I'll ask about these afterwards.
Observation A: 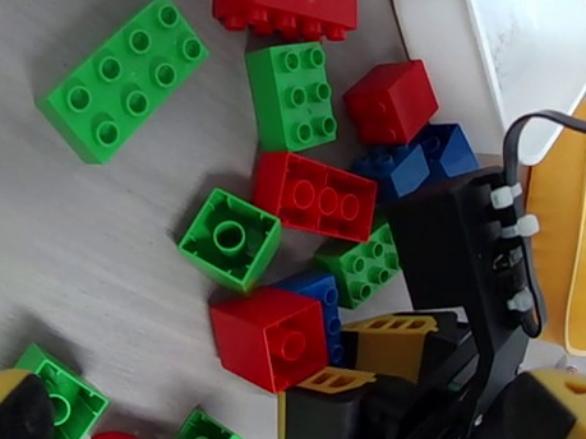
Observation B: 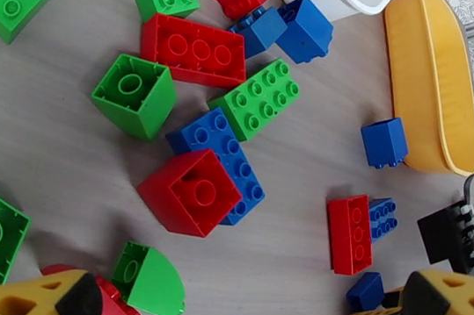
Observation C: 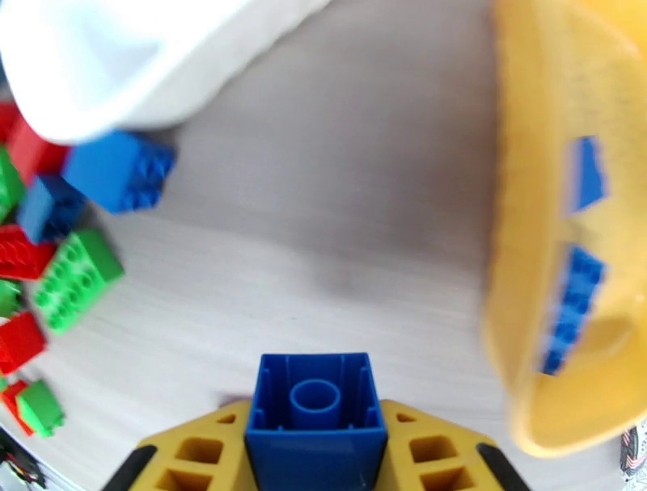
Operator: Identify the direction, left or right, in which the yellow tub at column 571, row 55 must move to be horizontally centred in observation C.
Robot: left
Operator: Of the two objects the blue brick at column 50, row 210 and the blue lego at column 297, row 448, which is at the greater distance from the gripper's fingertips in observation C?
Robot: blue brick
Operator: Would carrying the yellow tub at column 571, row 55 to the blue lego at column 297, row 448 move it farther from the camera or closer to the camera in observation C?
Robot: closer
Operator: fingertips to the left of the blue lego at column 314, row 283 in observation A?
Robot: Yes
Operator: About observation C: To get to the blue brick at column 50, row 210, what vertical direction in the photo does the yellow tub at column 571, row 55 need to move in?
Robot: down
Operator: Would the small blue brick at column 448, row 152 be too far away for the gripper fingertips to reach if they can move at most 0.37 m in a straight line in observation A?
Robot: No
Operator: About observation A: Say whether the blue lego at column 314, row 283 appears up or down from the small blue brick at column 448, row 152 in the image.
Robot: down
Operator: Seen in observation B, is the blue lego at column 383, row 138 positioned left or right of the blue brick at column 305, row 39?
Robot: right
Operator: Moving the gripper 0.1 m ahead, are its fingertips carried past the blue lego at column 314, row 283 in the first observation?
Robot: No
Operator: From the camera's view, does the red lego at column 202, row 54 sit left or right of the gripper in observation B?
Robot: left
